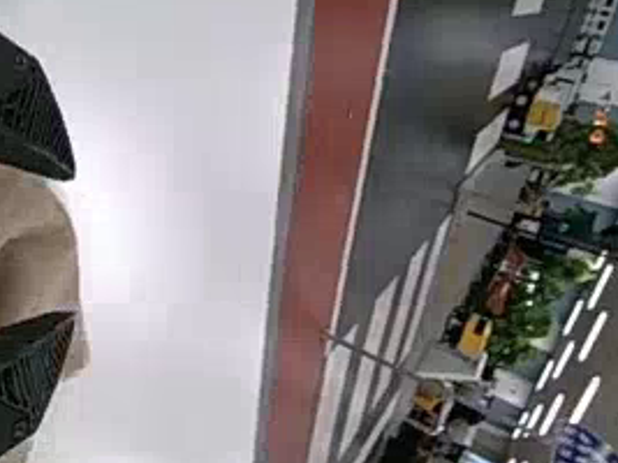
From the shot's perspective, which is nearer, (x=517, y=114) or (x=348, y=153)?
(x=348, y=153)

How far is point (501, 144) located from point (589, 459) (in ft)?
19.804

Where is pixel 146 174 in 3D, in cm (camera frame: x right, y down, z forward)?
(-13.0, -4.5, 39.0)

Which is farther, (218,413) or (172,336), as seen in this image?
(218,413)

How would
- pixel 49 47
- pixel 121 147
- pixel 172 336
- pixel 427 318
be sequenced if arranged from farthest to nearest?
pixel 427 318
pixel 172 336
pixel 121 147
pixel 49 47

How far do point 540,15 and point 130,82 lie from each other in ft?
27.800

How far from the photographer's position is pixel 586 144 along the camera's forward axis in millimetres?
8269

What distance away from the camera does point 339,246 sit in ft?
11.208

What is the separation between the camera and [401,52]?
326.6 centimetres

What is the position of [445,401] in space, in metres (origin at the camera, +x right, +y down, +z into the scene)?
(2.175, 2.760, 8.322)

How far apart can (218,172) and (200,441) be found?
0.363 meters

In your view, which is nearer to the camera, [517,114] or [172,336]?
[172,336]

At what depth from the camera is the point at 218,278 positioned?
534 mm

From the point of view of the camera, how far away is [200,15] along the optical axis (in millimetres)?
381

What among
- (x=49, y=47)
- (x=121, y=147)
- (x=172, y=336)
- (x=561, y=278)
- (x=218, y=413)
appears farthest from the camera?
(x=561, y=278)

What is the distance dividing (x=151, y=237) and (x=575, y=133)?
9.567 metres

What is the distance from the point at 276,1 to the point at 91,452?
449 mm

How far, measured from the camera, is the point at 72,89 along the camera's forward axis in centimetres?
30.7

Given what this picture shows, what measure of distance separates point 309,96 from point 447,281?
20.542 feet

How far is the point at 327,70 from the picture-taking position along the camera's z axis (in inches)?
96.73

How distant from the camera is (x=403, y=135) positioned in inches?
152.68

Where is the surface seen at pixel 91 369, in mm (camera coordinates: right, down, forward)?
(-187, 118, 407)

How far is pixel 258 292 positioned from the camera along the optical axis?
0.621 m
